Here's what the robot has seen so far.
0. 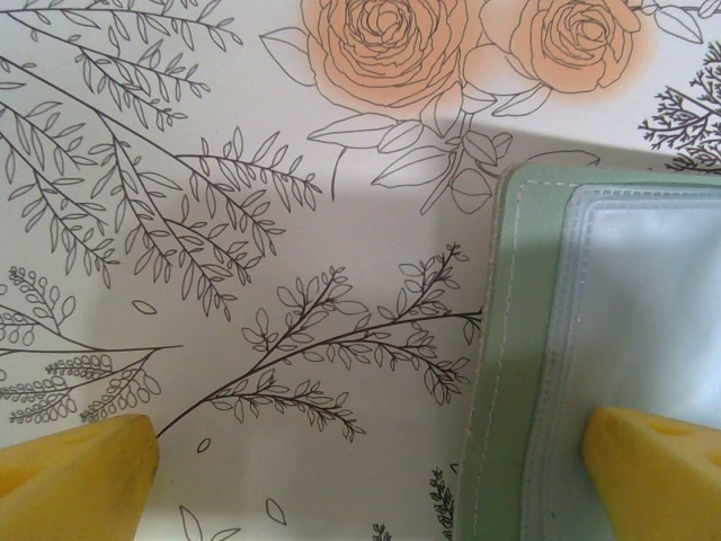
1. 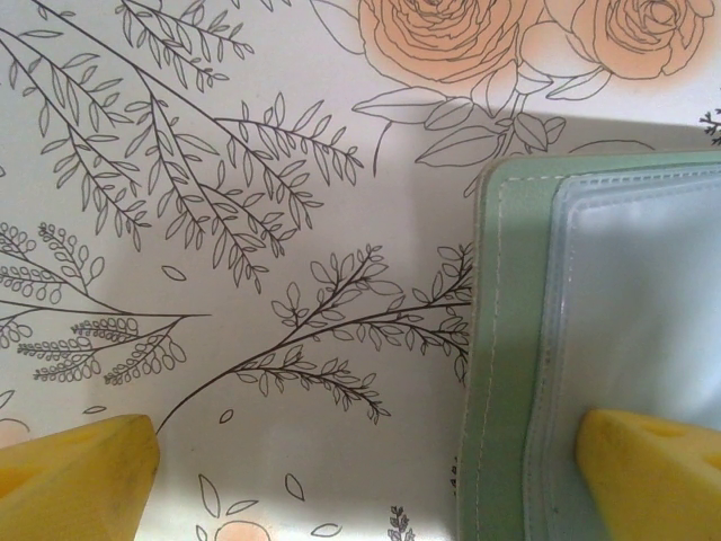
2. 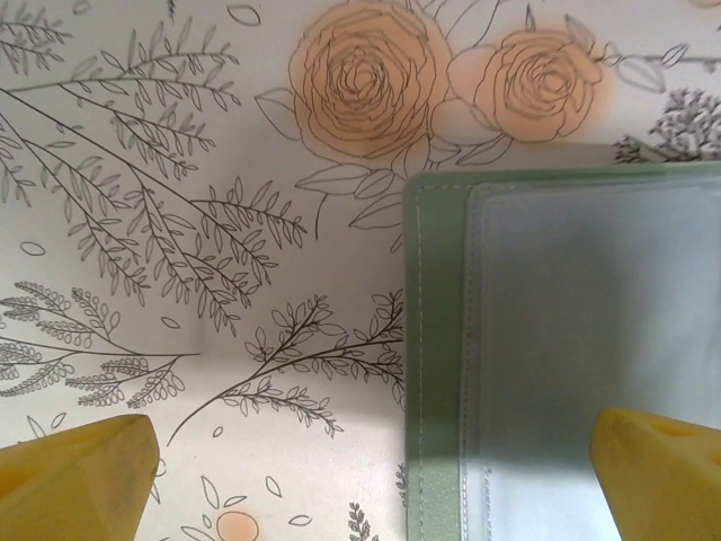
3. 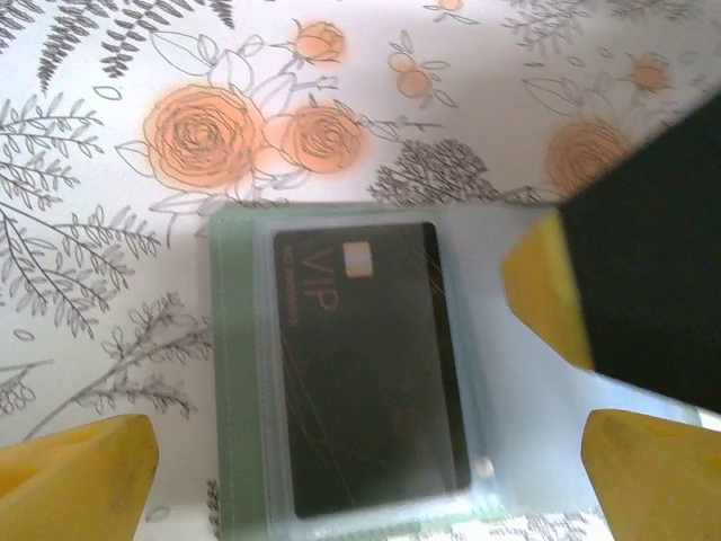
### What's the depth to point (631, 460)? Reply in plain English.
Somewhere near 7.9 cm.

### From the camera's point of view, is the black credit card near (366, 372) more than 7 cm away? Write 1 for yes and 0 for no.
1

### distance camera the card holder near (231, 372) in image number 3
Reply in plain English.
About 13.8 cm from the camera.

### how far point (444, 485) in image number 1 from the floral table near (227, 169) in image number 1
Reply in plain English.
Looks like 8.5 cm.

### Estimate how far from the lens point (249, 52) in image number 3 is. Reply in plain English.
About 16.1 cm from the camera.

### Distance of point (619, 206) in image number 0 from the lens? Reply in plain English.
Point (619, 206) in image number 0 sits about 8.2 cm away.

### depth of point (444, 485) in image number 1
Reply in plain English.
Close to 9.8 cm.

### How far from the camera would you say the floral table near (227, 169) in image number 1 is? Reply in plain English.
Approximately 9.5 cm.

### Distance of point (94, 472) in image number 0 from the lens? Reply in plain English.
I'd estimate 7.5 cm.

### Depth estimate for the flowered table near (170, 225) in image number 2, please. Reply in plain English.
The depth is 12.0 cm.

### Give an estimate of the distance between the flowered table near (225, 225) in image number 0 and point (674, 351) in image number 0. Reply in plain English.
I'd say 10.0 cm.

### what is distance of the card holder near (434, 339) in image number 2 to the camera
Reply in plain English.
The camera is 10.7 cm from the card holder near (434, 339) in image number 2.

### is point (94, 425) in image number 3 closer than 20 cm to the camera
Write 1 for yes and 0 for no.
1

